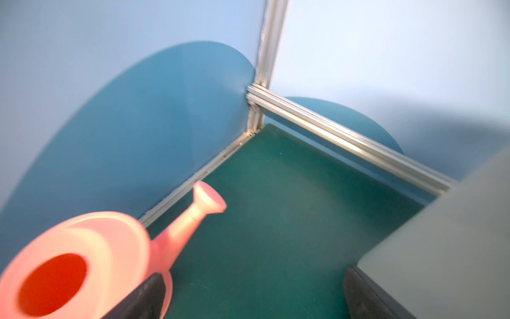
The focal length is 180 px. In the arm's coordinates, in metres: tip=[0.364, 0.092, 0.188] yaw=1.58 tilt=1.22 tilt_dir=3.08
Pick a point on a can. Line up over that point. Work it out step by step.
Can: pixel (83, 262)
Going straight down, the gripper lands: below the picture
Gap right in the picture ≈ -0.117 m
Gap up in the picture ≈ 0.022 m
Picture right, in the arm's axes = (cos(yaw), sin(yaw)) = (cos(1.58), sin(1.58)) = (-0.009, 1.000)
Picture up, in the arm's axes = (-sin(yaw), cos(yaw)) = (-1.000, -0.009)
Move = gap right × picture right + gap up × picture up = -0.117 × (-0.009, 1.000) + 0.022 × (-1.000, -0.009) = (-0.021, -0.117) m
New position = tip + move = (0.364, 0.092) + (-0.021, -0.117) = (0.343, -0.025) m
Length of the move = √((-0.021)² + (-0.117)²) = 0.119 m
Lined up before the move (within 0.02 m)? 0.119 ≥ 0.02, so no
